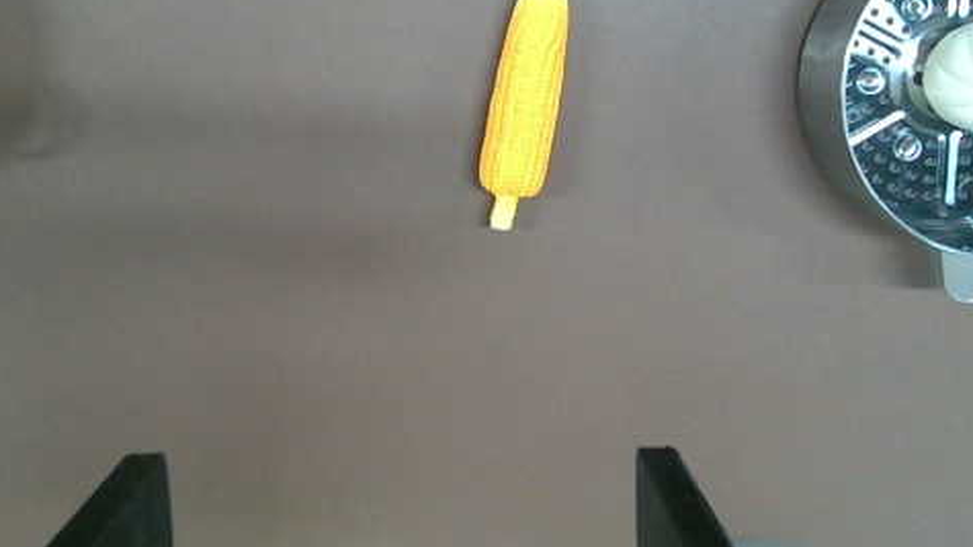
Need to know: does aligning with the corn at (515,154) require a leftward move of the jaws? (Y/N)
N
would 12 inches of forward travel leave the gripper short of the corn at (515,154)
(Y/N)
Y
